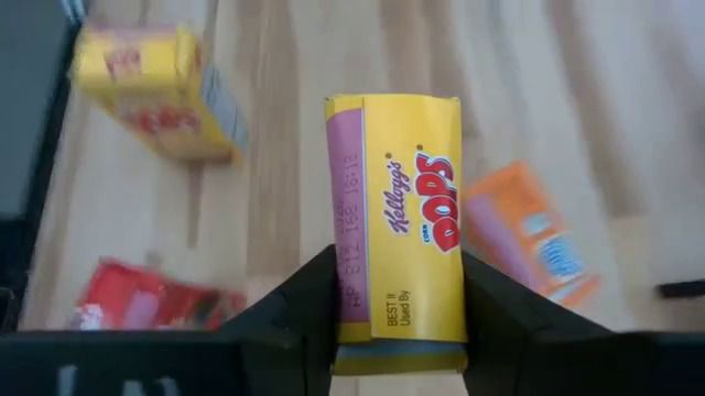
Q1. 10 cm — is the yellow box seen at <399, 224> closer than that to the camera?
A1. yes

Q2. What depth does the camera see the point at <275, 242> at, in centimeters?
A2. ~30.6 cm

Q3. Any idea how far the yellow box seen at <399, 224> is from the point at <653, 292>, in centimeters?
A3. ~31.8 cm

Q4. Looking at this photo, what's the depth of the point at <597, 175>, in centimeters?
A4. ~32.3 cm

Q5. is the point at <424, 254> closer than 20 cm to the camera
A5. yes

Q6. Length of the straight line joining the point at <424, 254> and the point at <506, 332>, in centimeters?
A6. ~2.5 cm

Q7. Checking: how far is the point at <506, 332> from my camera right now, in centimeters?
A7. ~6.5 cm

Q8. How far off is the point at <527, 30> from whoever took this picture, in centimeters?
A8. ~38.0 cm

